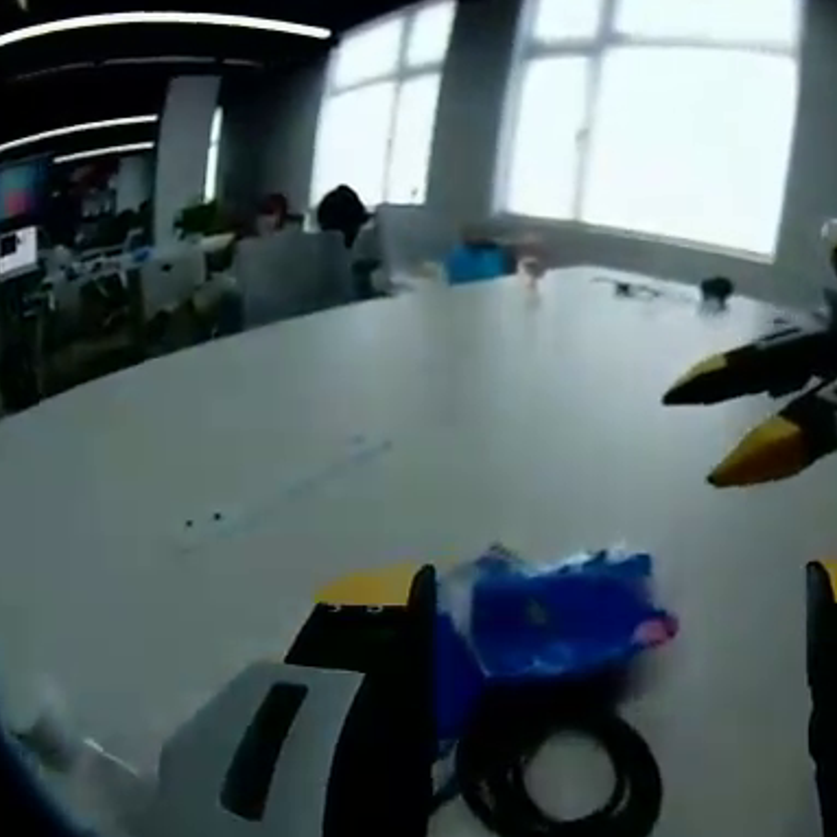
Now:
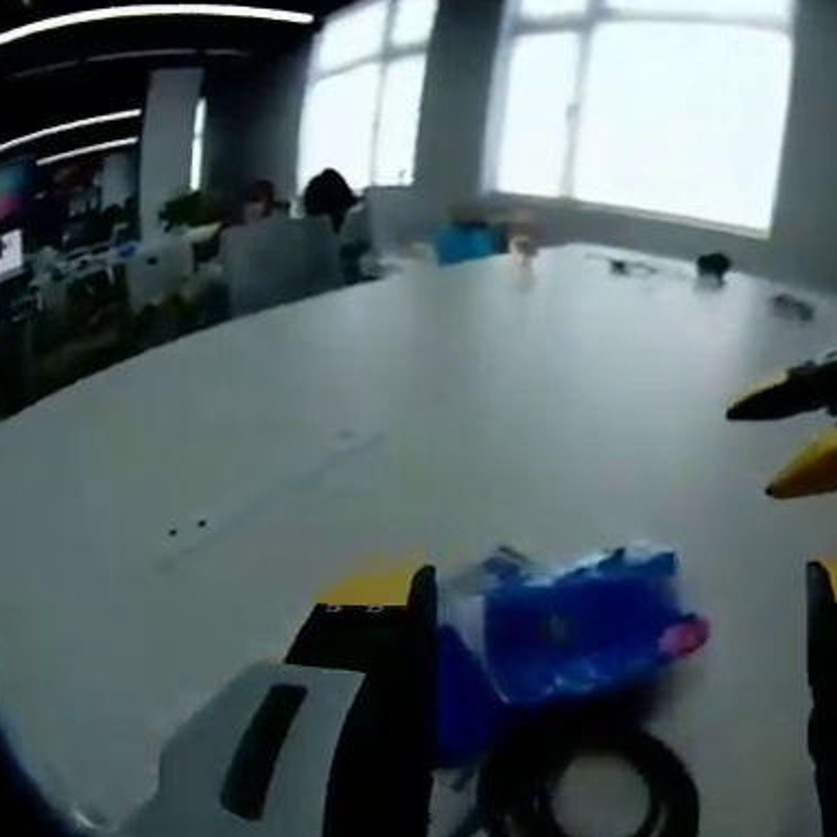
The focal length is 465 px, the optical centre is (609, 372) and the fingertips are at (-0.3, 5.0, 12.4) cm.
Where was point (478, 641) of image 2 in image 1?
[466, 623]
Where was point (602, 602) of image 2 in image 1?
[580, 595]
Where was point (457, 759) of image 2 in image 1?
[445, 735]
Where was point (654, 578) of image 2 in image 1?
[630, 577]
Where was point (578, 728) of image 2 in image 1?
[554, 708]
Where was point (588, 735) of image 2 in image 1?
[564, 715]
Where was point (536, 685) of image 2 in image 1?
[516, 663]
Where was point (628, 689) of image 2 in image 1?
[600, 674]
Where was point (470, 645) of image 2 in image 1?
[460, 628]
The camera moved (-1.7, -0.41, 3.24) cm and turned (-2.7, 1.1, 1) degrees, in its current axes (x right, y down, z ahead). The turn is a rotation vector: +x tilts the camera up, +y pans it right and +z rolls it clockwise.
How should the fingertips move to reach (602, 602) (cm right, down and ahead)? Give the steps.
Match in image 1: (580, 595)
Lens distortion: large, but it mostly cancels out here
With the camera's turn undone = (580, 595) rotated by (2.7, -1.1, -1) degrees = (575, 569)
Parallax in y = 569 - 602 = -33 px
Pixels from centre = 569 - 372 = 197 px
Depth = (focal length · move down - pixels from centre · move ahead) / parallax = (465 · (-0.41) - 197 · 3.24) / (-33) = (-190.65 - 638.28) / (-33) = -828.93 / (-33) = 25.1 cm
Right of the camera ≈ -0.4 cm
Down from the camera ≈ 13.6 cm
From the fingertips = (right, down, depth) - fingertips = (-0.4, 13.6, 25.1) - (-0.3, 5.0, 12.4) = (-0.1, 8.6, 12.7) cm
Between the fingers? no
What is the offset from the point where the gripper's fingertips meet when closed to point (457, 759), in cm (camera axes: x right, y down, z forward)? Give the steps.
Match in image 1: (445, 735)
Lens distortion: too large to triangulate
Depth by eye ≈ 16.9 cm
Right of the camera ≈ -7.9 cm
Down from the camera ≈ 20.1 cm
From the fingertips = (right, down, depth) - fingertips = (-7.9, 20.1, 16.9) - (-0.3, 5.0, 12.4) = (-7.6, 15.1, 4.5) cm
Between the fingers? no
